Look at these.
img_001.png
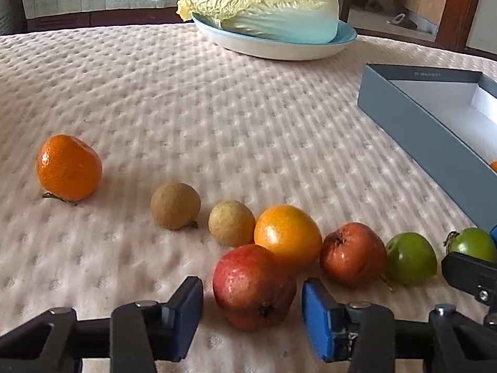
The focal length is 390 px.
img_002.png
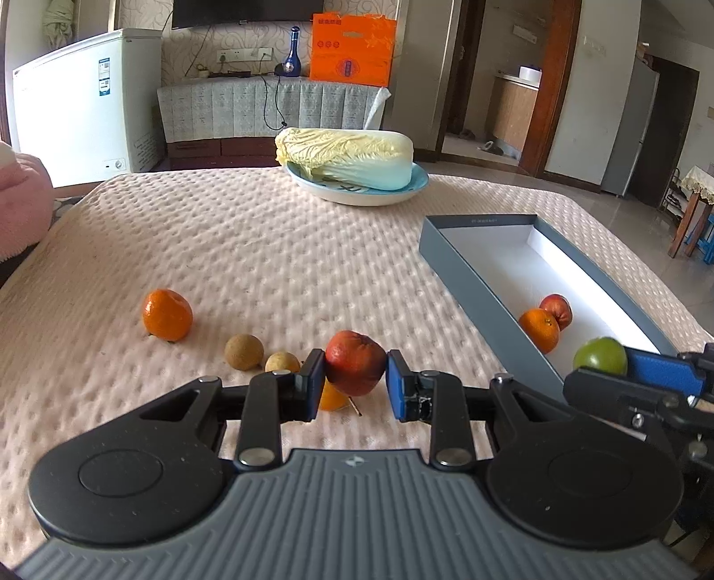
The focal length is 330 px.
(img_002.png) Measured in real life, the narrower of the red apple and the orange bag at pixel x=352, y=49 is the red apple.
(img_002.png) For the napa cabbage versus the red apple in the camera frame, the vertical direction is up.
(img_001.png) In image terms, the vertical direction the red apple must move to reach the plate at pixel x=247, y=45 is up.
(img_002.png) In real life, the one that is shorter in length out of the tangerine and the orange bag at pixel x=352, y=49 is the tangerine.
